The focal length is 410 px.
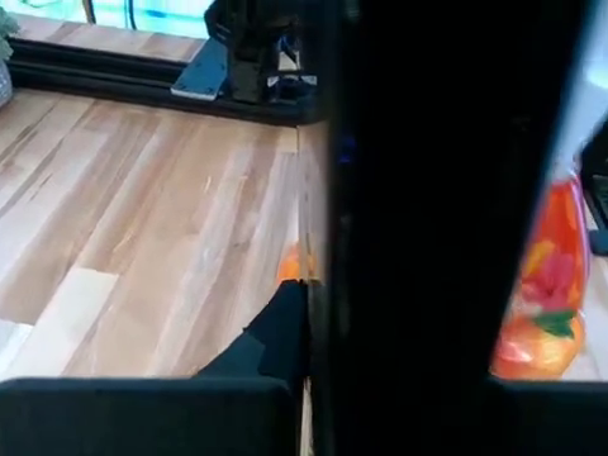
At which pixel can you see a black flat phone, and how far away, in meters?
[445,228], 0.048 meters

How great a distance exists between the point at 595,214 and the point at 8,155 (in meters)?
0.589

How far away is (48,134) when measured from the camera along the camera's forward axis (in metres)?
0.419

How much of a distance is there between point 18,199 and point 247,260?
0.218m

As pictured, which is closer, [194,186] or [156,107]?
[194,186]

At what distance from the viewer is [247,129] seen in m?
0.460

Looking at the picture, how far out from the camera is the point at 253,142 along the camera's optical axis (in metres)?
0.447

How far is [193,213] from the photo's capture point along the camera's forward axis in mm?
366

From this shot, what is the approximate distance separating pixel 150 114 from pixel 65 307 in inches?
10.09

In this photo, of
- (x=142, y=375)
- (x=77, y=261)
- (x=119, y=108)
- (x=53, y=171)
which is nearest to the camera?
(x=142, y=375)

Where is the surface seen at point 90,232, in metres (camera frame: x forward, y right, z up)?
(0.338, -0.182, -0.004)

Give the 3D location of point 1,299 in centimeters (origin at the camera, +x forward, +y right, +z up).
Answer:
(28.6, -22.2, -5.3)

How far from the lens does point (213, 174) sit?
40.6 cm

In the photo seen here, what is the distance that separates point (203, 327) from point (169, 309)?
30 mm

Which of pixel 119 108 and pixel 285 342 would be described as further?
pixel 119 108

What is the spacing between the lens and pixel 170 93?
0.458 m

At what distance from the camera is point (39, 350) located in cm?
26.5

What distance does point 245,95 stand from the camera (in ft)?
1.439
